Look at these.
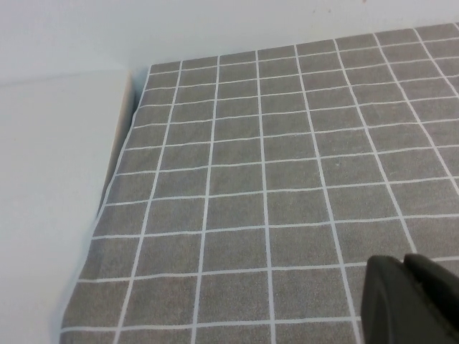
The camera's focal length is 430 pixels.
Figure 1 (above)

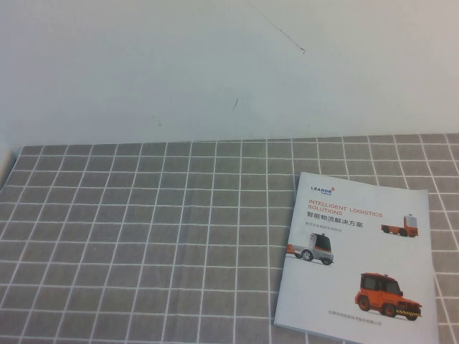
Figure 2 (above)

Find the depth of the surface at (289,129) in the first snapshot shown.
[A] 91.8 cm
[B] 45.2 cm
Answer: B
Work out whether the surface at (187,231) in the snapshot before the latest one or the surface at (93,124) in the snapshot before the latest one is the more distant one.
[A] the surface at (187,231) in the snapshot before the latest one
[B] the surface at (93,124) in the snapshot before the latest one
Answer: B
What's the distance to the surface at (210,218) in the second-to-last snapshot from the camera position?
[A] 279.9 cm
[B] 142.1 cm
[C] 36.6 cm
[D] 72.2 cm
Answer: C
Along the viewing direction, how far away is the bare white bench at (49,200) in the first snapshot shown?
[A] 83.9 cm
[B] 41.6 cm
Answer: B
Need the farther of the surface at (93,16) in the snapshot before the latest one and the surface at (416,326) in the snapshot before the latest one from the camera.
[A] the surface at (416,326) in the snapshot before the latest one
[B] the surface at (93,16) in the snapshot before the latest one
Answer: B
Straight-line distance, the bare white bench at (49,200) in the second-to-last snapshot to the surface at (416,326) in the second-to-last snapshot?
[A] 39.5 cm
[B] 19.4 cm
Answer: A
